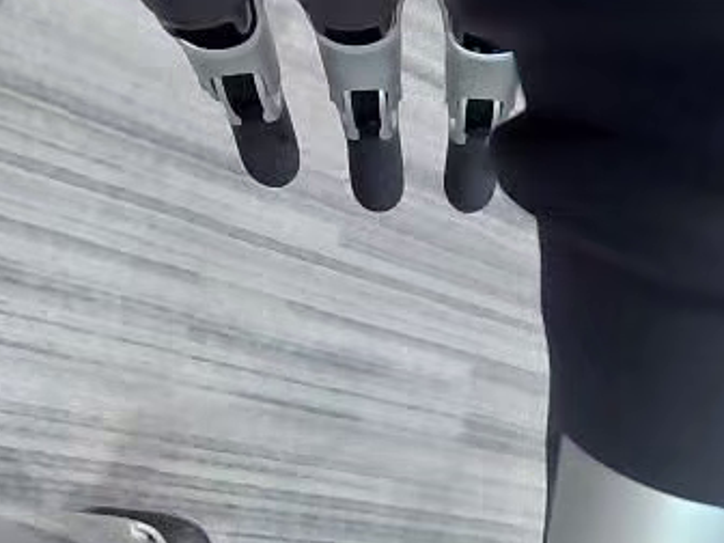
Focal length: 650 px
Prompt: Distance of the spot at (48,16) from the lens? Give it in inches. Just the number.
Response: 23.5

Prompt: Depth to the spot at (184,130), please. Give it in inches. Just the number.
Response: 24.2

Prompt: Can you tell if the spot at (524,363) is more than 10 in away from the camera? True or false?
Response: True

Prompt: So how far away from us is the spot at (518,399) in this picture? Give it in inches. Just the number.
Response: 26.9

